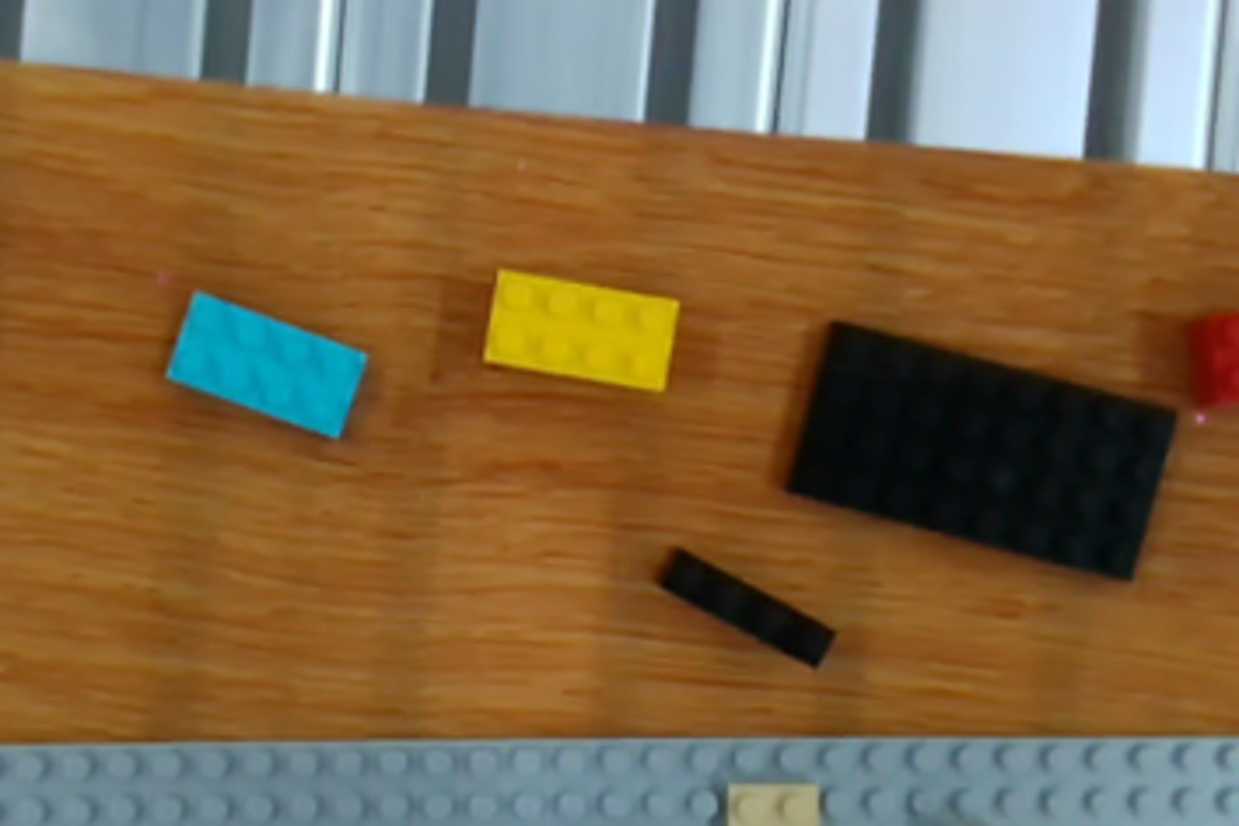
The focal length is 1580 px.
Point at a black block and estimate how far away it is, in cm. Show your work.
Location: (985, 453)
Edge pixels: (812, 406), (1154, 497)
Size in the image = √((1154 - 812)² + (497 - 406)²) = 354 px
Real size ≈ 6.3 cm
Distance from the camera = focal length × real size / size in the image = 1580 × 6.3 / 354 = 28.1 cm
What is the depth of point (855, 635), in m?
0.287
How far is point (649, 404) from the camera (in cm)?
28.5
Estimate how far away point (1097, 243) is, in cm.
28.7
